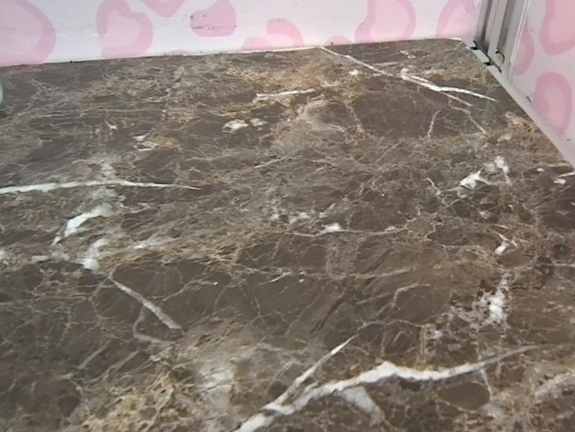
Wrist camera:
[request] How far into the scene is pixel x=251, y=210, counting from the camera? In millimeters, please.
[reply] Approximately 284 millimeters.
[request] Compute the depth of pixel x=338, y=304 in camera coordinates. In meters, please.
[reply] Approximately 0.235 meters.
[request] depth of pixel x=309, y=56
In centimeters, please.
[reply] Approximately 40.7 centimeters.
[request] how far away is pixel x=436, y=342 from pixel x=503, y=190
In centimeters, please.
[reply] Approximately 11.8 centimeters.
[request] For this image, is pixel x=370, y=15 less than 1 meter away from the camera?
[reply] Yes.
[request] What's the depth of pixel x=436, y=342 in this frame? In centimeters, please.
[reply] Approximately 21.5 centimeters.
